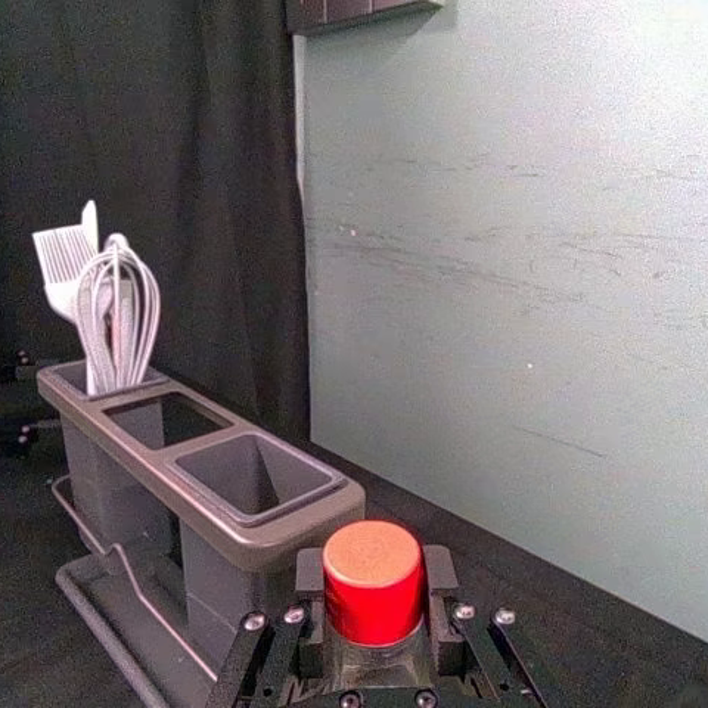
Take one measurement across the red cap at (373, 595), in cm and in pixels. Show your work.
Physical span ≈ 2.9 cm
Edge pixels: (373, 521), (373, 643)
Span in pixels = 643 − 521 = 122 px
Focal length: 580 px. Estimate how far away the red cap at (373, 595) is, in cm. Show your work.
Depth = focal length × physical span / span in pixels = 580 × 2.9 / 122 = 13.8 cm
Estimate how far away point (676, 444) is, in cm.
62.5
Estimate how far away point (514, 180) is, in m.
0.695
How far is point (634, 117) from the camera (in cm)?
58.7
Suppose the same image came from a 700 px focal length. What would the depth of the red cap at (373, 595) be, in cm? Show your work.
Depth = focal length × physical span / span in pixels = 700 × 2.9 / 122 = 16.6 cm
